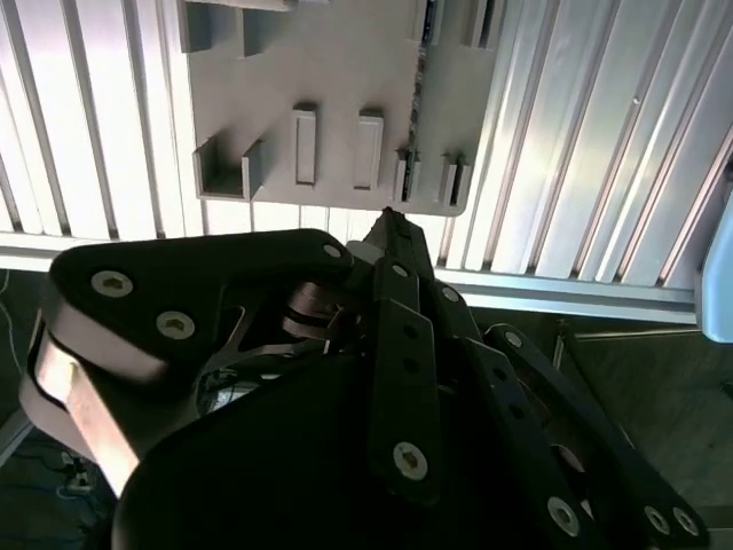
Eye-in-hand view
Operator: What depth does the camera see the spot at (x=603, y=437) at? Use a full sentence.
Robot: The spot at (x=603, y=437) has a depth from the camera of 9.8cm.
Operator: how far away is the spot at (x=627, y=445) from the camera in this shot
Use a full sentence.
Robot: The z-distance from the camera to the spot at (x=627, y=445) is 10.0cm.
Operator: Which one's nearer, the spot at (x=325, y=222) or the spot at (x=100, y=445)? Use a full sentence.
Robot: Of the spot at (x=325, y=222) and the spot at (x=100, y=445), the camera is closer to the spot at (x=100, y=445).
